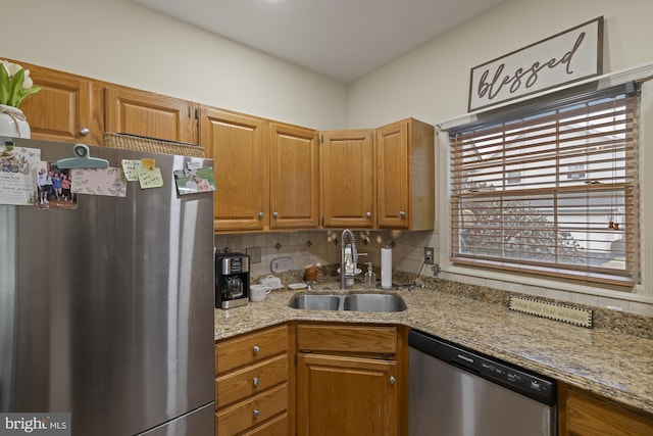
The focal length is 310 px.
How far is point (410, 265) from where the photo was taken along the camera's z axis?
2.36m

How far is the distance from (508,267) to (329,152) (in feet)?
4.63

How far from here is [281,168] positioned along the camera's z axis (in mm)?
2096

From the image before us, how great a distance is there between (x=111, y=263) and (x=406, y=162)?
170 centimetres

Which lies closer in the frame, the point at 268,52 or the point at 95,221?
the point at 95,221

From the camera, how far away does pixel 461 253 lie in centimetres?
207

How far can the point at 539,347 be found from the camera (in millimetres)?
1254

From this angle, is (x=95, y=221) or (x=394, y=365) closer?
(x=95, y=221)

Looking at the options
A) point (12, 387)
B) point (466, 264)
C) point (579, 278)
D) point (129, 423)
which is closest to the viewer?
point (12, 387)

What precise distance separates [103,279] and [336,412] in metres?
1.37

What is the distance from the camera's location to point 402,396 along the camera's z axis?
5.44 feet

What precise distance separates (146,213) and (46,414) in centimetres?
70

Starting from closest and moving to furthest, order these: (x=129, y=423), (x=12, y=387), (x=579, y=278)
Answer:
(x=12, y=387)
(x=129, y=423)
(x=579, y=278)

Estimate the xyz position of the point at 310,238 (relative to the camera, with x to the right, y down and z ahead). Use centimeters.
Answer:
(-14, 17, 261)

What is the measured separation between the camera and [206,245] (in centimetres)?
132

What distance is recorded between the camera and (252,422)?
1568mm

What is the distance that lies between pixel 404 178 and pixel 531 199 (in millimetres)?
733

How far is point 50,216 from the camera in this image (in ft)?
3.20

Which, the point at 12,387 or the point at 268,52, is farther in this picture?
the point at 268,52

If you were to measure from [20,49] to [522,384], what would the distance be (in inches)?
104

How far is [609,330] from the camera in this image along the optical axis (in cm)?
141

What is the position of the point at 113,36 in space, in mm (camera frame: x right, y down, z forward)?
(-1173, -1001, 1682)

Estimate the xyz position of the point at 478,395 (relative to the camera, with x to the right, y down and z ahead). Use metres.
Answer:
(0.66, 0.77, 1.33)
